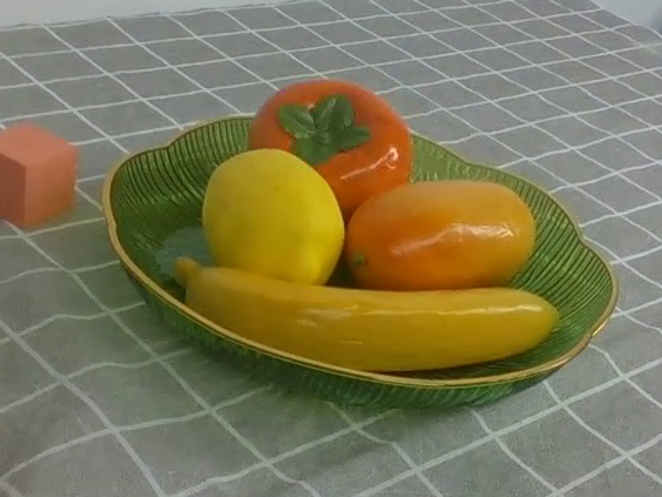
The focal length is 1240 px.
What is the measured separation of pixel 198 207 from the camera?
65.6cm

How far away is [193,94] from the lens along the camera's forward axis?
2.699 ft

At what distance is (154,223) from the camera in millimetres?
630

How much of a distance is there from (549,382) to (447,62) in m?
0.431

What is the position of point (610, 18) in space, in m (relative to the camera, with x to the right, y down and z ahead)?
(0.266, -0.219, 1.179)

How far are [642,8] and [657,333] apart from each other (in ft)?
2.568

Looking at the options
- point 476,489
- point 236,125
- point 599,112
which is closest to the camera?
point 476,489

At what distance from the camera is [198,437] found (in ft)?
1.692

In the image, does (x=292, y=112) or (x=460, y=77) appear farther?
(x=460, y=77)

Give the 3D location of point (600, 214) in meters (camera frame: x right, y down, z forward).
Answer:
(0.172, -0.022, 0.787)

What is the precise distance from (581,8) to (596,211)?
0.453m

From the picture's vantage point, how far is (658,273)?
2.393 ft

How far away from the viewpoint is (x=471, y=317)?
0.561m

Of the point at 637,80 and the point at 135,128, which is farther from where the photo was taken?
the point at 637,80

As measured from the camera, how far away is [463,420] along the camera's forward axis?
1.836 feet

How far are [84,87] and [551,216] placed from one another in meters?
0.323

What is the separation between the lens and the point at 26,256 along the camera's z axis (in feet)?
1.987

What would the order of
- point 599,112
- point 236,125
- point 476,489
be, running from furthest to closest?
1. point 599,112
2. point 236,125
3. point 476,489

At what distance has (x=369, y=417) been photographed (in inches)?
21.53

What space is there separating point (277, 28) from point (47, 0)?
0.182 m

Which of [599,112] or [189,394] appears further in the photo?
[599,112]

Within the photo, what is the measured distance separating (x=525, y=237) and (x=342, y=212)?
93 mm

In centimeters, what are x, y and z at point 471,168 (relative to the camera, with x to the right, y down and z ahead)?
(7.7, -4.4, 68.2)
